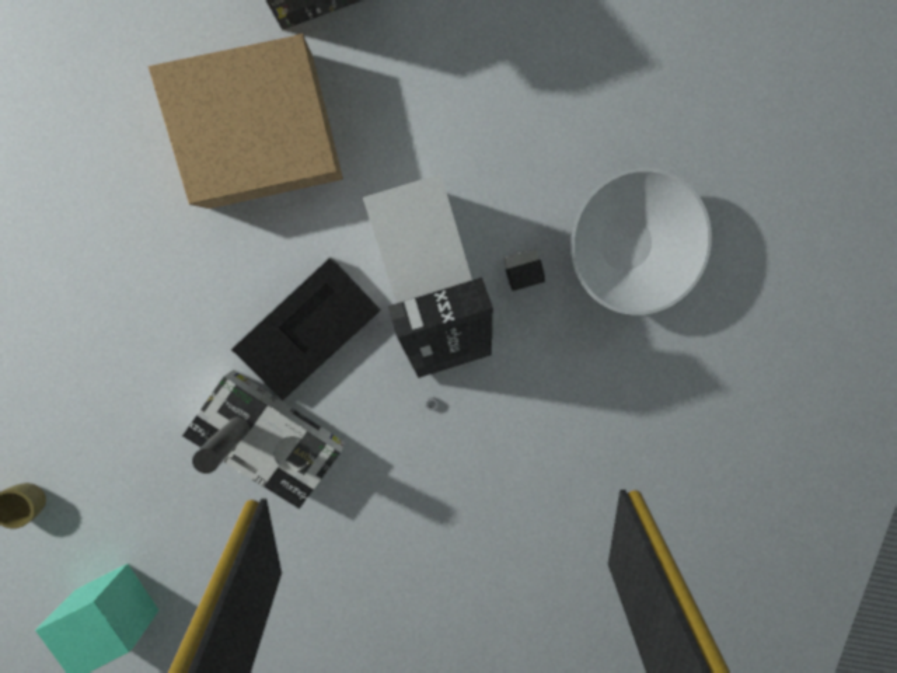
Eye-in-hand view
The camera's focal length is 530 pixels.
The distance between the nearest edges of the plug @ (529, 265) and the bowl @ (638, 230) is 2.8 centimetres.
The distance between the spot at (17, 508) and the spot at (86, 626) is 10.9 centimetres.
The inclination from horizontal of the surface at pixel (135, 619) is 90 degrees.
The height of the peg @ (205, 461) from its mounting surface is 6.5 centimetres.
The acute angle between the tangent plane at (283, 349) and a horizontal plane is 0 degrees.
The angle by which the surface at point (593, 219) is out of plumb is 48 degrees.
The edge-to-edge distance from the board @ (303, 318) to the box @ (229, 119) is 5.3 centimetres.
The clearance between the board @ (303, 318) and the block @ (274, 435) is 0.5 centimetres.
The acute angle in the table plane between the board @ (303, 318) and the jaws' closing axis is 41 degrees.
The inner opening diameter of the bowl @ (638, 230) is 10.1 centimetres.
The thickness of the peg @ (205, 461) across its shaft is 1.6 centimetres.
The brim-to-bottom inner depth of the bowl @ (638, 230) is 2.8 centimetres.
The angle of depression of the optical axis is 80 degrees.
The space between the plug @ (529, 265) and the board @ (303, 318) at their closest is 10.1 centimetres.
